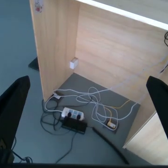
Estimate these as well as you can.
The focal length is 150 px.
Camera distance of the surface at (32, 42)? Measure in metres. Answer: 1.858
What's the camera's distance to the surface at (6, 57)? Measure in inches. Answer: 65.4
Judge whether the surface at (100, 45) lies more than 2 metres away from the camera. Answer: No
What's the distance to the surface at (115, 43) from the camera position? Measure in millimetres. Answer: 1171
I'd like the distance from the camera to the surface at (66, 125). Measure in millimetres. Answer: 1210
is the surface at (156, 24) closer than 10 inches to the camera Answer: No
